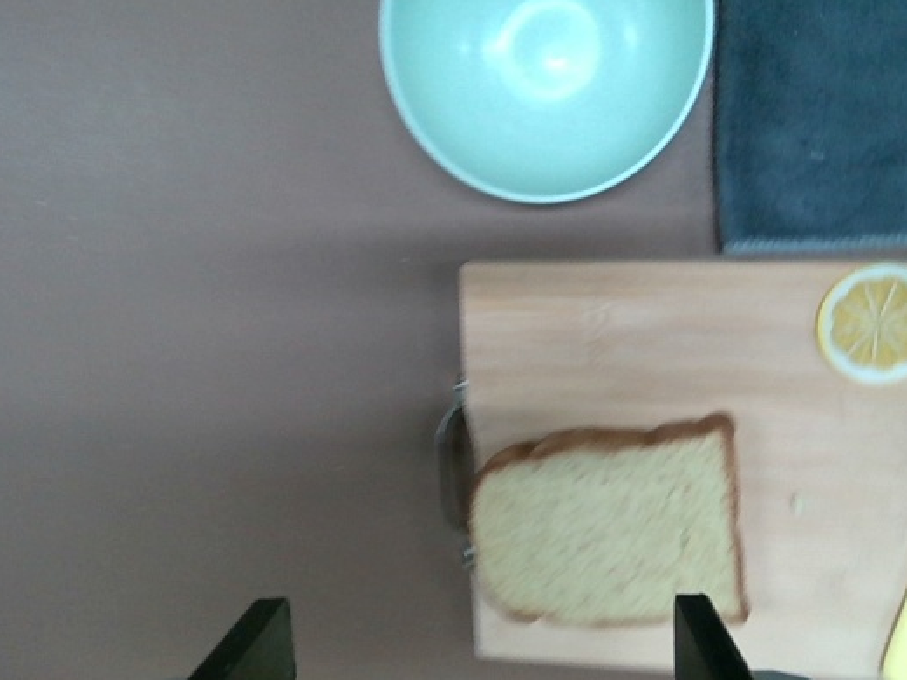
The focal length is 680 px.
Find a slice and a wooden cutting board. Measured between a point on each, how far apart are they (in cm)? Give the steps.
Slice: pixel (597, 523), depth ≈ 35.5 cm
Wooden cutting board: pixel (569, 342), depth ≈ 34.7 cm
Offset in the image plane ≈ 9.6 cm
Depth offset = 35.5 - 34.7 = 0.8 cm
Total distance = √(offset in the image plane² + depth offset²) = √(9.6² + 0.8²) = 9.6 cm
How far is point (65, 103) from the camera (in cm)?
35.4
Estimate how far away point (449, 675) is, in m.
0.425
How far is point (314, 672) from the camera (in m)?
0.438
